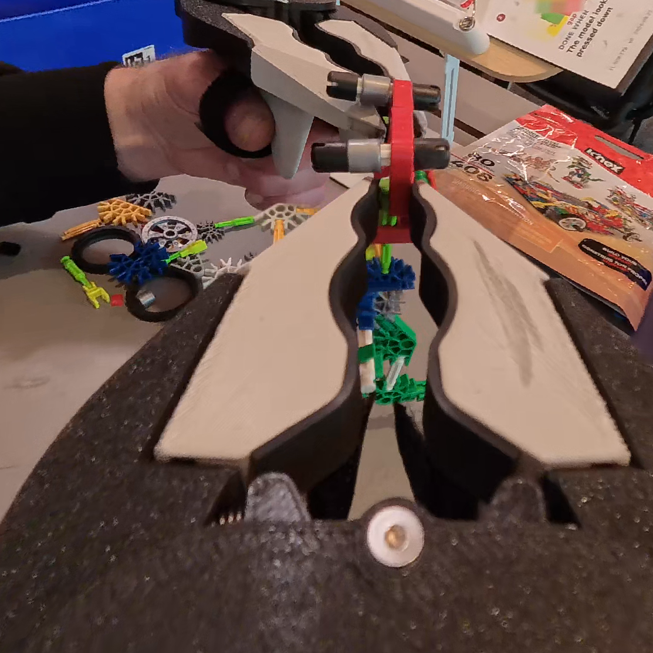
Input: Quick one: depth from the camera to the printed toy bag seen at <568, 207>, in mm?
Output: about 454 millimeters
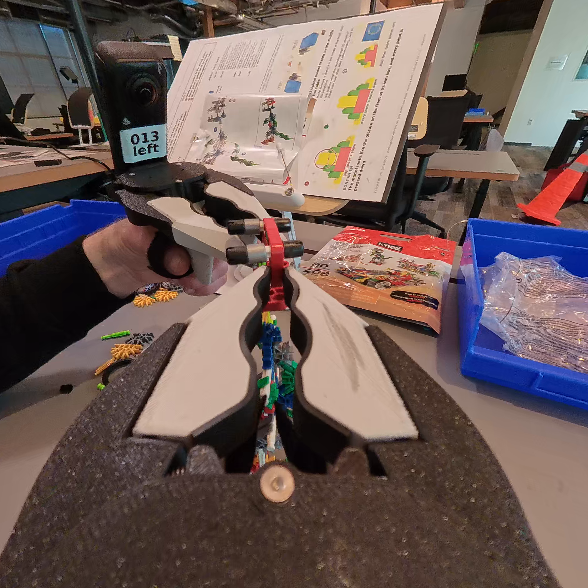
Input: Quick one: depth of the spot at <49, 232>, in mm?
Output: about 573 millimeters
